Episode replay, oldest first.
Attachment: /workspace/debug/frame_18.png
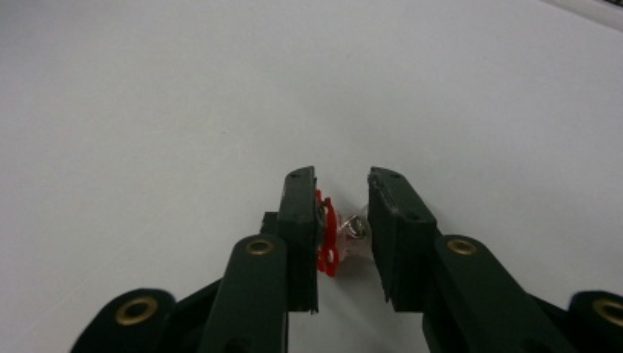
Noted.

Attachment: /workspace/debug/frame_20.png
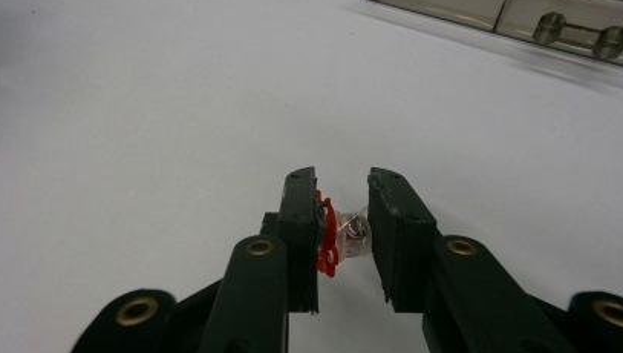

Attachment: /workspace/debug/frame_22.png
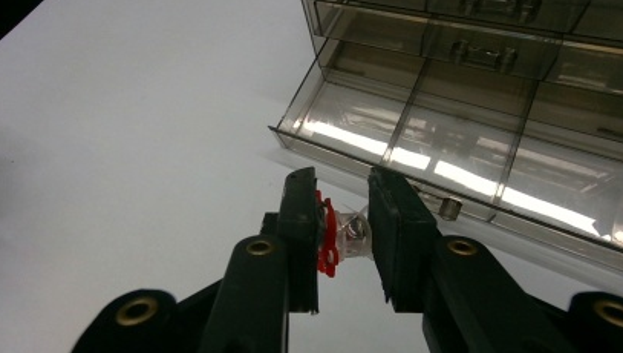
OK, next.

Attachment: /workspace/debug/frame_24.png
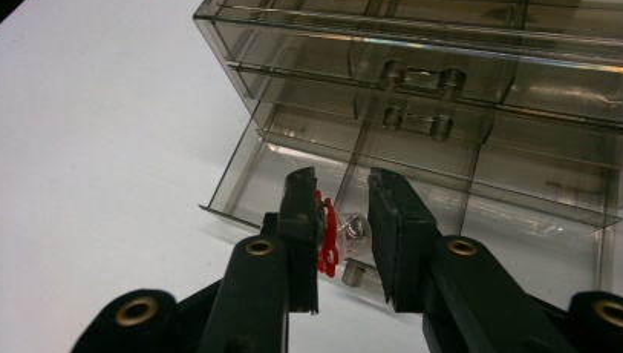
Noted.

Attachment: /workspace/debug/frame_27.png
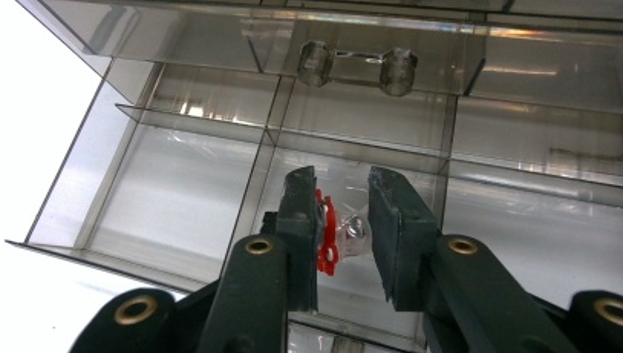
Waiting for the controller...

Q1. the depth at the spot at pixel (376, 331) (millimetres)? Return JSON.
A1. {"estimate_mm": 120}

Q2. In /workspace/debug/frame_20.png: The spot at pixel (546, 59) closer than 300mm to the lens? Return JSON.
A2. {"estimate": true}

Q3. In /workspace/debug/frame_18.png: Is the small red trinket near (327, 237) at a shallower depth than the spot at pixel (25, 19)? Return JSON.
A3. {"estimate": true}

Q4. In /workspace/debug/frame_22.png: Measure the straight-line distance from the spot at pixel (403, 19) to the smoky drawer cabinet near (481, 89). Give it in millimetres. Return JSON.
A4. {"estimate_mm": 83}

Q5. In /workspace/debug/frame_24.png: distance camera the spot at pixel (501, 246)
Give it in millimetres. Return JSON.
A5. {"estimate_mm": 188}

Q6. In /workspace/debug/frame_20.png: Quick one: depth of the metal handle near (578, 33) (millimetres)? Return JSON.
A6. {"estimate_mm": 149}

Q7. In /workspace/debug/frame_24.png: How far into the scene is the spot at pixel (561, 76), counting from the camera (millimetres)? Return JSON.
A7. {"estimate_mm": 124}

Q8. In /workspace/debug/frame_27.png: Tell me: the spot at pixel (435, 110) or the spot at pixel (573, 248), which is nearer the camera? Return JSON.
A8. {"estimate": "spot at pixel (573, 248)"}

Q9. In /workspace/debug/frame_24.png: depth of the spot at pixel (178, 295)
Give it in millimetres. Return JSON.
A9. {"estimate_mm": 216}

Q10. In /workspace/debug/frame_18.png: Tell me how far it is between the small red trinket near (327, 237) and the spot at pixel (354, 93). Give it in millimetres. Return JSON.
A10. {"estimate_mm": 74}

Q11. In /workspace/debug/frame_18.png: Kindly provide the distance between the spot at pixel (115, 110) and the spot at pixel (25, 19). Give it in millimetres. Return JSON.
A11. {"estimate_mm": 105}

